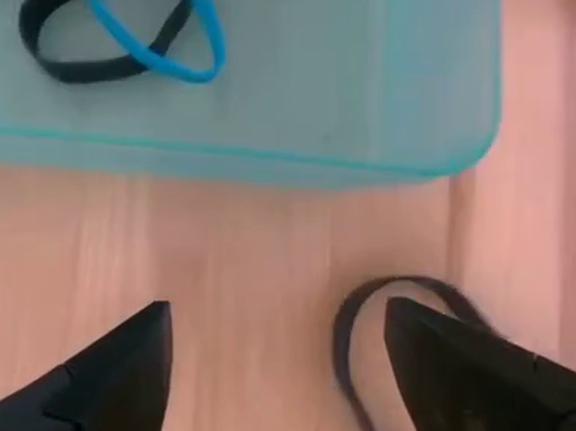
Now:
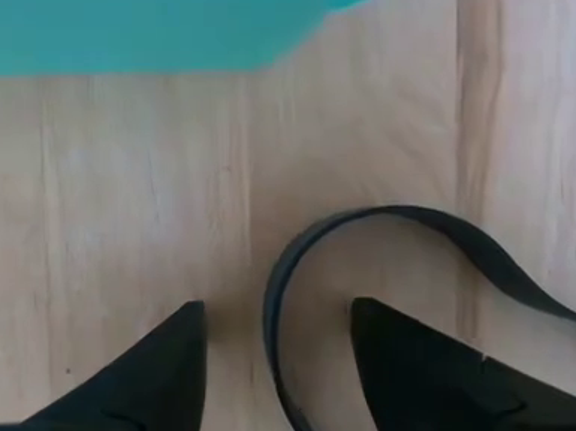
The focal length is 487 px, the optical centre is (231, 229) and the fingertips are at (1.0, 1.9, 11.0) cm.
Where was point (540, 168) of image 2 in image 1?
[493, 262]
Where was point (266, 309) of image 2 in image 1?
[335, 337]
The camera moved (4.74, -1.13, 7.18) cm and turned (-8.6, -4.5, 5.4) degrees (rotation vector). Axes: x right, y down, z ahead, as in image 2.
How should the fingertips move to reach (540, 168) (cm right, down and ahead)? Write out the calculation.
In image 1: (493, 262)
Lens distortion: small
Without the rotation = (493, 262) rotated by (8.6, 4.5, -5.4) degrees = (545, 161)
Parallax in y = 161 − 168 = -7 px, too small to triangulate
Depth by eye ≈ 11.0 cm
Right of the camera = (x − centre x) × depth / focal length = (540 − 231) × 11.0 / 487 = 7.0 cm
Down from the camera = (y − centre y) × depth / focal length = (168 − 229) × 11.0 / 487 = -1.4 cm
Offset = (right, down, depth) − fingertips = (7.0, -1.4, 11.0) − (1.0, 1.9, 11.0) = (6.0, -3.3, 0.0) cm
Between the fingers? no
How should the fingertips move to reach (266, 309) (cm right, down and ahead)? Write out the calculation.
In image 1: (335, 337)
Lens distortion: small
Without the rotation = (335, 337) rotated by (8.6, 4.5, -5.4) degrees = (380, 252)
Parallax in x = 380 − 266 = 114 px
Pixels from centre = 380 − 231 = 149 px
Depth = (focal length × move right − pixels from centre × move ahead) / parallax = (487 × 4.74 − 149 × 7.18) / 114 = (2308.38 − 1069.82) / 114 = 1238.56 / 114 = 10.9 cm
Right of the camera = (x − centre x) × depth / focal length = (266 − 231) × 10.9 / 487 = 0.8 cm
Down from the camera = (y − centre y) × depth / focal length = (309 − 229) × 10.9 / 487 = 1.8 cm
Offset = (right, down, depth) − fingertips = (0.8, 1.8, 10.9) − (1.0, 1.9, 11.0) = (-0.2, -0.1, -0.1) cm
Between the fingers? yes
